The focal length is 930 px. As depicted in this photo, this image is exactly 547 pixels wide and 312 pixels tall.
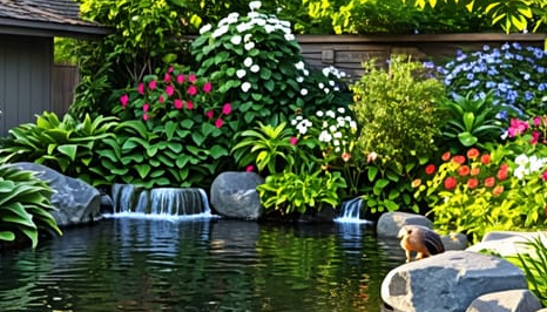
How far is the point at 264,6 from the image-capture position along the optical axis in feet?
51.4

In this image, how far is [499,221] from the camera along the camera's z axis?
9.25 m

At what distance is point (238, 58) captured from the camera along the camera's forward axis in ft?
46.0

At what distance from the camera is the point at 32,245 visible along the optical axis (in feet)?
30.2

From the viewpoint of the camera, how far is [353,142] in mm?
12307

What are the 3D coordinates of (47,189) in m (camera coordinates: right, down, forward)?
(-2.49, 0.37, 10.15)

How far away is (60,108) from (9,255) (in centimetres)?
791

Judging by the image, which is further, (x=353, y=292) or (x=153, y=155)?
(x=153, y=155)

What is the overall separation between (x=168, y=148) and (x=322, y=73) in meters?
2.73

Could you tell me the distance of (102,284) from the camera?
7.17 metres

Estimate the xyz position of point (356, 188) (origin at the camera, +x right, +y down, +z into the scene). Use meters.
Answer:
(1.09, 0.43, 12.35)

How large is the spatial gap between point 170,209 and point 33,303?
6.08 metres

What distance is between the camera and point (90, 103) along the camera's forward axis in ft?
48.4

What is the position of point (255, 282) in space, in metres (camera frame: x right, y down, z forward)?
(-0.15, 1.01, 7.43)

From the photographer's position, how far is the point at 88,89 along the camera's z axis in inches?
587

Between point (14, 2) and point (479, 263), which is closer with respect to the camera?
point (479, 263)

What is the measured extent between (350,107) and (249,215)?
2.13 meters

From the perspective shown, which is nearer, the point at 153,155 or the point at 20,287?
the point at 20,287

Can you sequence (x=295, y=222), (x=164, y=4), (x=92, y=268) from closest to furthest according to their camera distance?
(x=92, y=268) < (x=295, y=222) < (x=164, y=4)

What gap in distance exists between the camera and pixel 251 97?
45.4ft

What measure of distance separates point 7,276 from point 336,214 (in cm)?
551

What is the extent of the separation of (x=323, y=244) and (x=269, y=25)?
17.2 ft

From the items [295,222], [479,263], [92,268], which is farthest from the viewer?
[295,222]
